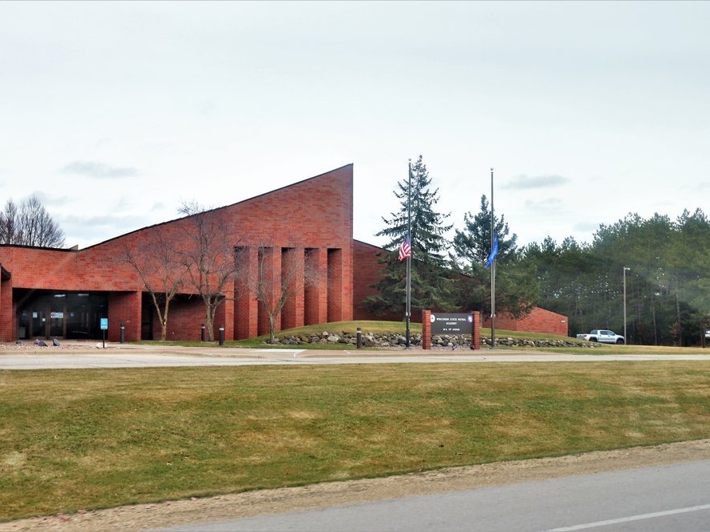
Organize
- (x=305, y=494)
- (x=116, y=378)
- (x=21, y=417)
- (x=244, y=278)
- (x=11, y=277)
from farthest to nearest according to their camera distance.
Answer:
1. (x=244, y=278)
2. (x=11, y=277)
3. (x=116, y=378)
4. (x=21, y=417)
5. (x=305, y=494)

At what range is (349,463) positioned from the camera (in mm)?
10187

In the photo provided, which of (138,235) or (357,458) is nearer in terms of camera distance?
(357,458)

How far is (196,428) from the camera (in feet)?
35.6

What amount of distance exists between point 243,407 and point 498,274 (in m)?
51.6

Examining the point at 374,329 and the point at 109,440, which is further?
the point at 374,329

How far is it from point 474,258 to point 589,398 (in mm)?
59317

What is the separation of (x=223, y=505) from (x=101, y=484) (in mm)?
1660

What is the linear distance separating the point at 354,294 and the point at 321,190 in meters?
13.2

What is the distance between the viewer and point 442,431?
12104 mm

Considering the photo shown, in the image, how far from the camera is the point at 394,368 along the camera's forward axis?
18.3 meters

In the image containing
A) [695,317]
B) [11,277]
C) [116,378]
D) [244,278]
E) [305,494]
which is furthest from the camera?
[695,317]

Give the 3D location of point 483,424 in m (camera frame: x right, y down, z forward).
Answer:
(2.19, 2.71, 12.76)

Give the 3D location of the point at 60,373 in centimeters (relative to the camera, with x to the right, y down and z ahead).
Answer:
(-573, 210, 1452)

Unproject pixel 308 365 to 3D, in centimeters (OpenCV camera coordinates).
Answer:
(-115, 248, 1860)

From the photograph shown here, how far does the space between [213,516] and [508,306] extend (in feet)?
184

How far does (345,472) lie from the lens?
9.73 meters

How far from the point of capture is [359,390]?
1410 centimetres

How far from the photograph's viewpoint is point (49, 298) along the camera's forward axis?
4375 centimetres

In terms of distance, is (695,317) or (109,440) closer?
(109,440)

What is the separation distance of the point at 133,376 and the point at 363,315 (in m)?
45.8

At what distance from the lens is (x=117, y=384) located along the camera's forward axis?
1328 cm

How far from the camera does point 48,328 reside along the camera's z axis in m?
44.0
